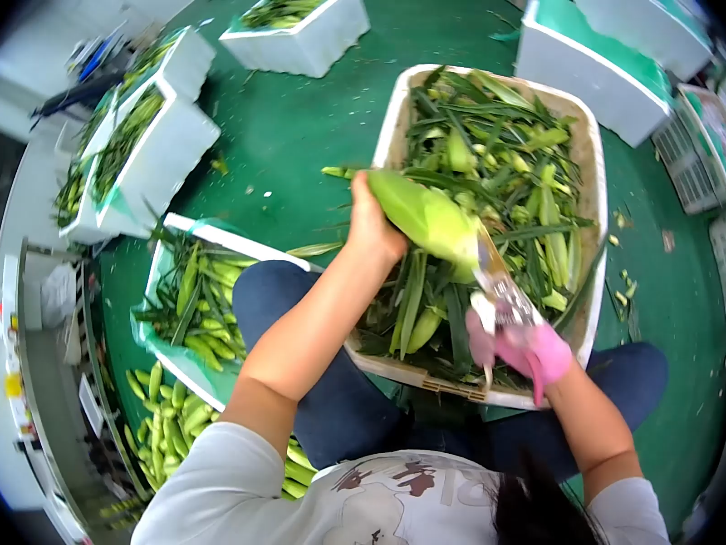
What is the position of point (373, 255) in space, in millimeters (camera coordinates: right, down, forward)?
(12, -19, 318)

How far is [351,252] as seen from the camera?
1.050 feet

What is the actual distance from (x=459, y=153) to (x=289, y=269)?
1.319ft

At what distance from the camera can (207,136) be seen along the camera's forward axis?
0.918 metres

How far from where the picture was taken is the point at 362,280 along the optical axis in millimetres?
319

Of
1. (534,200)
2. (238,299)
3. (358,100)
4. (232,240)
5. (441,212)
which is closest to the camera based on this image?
(441,212)

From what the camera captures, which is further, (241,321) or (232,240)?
(232,240)

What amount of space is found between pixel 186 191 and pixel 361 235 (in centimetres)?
126.6

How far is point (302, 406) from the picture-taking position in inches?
14.72

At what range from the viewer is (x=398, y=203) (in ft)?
0.987

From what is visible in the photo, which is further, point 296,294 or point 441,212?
point 296,294

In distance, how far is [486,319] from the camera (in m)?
0.273

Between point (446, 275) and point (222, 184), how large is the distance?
106.8 cm

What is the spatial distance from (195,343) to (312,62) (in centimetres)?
118.4

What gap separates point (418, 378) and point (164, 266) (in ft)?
2.886

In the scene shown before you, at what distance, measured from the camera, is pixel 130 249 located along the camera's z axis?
1.262 m

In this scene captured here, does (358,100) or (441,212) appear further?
(358,100)

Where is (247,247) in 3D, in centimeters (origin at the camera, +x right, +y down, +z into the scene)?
(-28.6, -6.2, 64.6)

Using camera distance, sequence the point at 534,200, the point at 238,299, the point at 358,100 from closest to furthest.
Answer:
the point at 238,299 < the point at 534,200 < the point at 358,100

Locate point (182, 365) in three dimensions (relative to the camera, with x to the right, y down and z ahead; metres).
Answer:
(-0.564, 0.293, 0.706)

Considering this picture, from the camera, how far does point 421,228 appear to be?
26.9cm

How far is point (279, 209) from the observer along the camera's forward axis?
0.999m

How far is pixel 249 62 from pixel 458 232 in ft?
5.204
